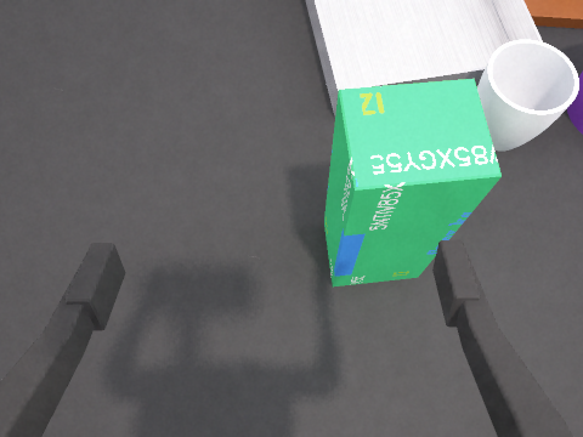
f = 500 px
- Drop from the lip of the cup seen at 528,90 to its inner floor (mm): 53
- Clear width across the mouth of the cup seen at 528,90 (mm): 50
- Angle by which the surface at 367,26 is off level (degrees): 0
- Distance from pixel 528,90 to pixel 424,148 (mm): 199
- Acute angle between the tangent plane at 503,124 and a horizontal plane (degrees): 86
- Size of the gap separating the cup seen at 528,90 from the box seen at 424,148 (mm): 70
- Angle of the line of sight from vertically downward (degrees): 22
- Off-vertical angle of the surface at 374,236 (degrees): 0
